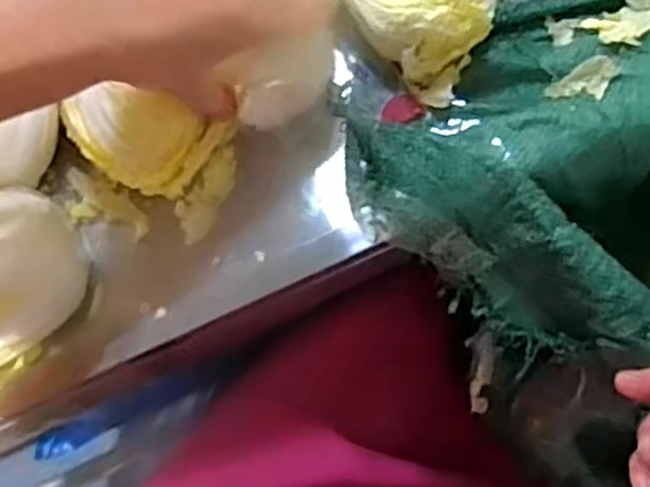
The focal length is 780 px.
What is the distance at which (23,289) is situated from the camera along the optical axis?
409 millimetres

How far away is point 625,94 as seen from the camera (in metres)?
0.444

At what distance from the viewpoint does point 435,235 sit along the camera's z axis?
440 millimetres

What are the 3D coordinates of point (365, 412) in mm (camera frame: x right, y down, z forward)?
(34, 128, 637)

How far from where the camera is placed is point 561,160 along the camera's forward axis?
17.26 inches

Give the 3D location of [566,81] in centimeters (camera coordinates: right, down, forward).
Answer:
(14.5, -9.7, 45.1)

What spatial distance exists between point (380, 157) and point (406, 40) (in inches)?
2.70

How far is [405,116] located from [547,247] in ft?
0.365

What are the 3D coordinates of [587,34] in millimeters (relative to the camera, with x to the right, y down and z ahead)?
(165, -130, 466)

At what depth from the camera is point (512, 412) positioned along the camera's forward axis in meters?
0.527

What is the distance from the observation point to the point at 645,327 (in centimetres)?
44.5

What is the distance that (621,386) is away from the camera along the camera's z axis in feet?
1.392

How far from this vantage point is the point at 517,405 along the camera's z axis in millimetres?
532

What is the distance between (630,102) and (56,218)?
32.6 centimetres

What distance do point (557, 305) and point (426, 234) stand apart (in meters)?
0.101

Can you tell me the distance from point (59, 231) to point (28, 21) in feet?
0.438

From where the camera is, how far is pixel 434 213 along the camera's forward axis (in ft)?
1.420
